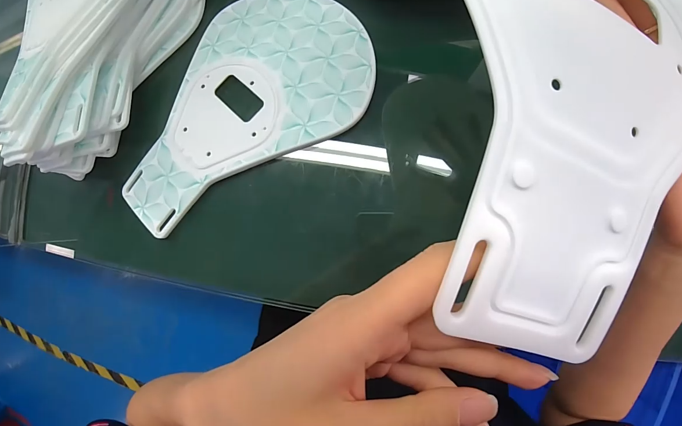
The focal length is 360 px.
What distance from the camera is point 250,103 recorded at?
29.0cm

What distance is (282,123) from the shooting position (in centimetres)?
28.7

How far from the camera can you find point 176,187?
0.950ft

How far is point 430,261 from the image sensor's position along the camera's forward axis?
0.367ft

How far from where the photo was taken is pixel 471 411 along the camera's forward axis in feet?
0.33

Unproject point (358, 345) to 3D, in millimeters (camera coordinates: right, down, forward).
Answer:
(5, 40, 104)

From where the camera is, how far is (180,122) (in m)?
0.29

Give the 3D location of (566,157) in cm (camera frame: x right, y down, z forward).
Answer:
(7.0, -2.0, 9.6)

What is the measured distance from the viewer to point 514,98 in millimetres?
93

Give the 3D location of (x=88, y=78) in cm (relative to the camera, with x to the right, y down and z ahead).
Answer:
(-20.6, -12.2, 22.7)

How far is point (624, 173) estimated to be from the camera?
0.09 m

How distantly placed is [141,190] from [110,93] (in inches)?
3.80

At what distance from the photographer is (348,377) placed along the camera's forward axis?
4.10 inches
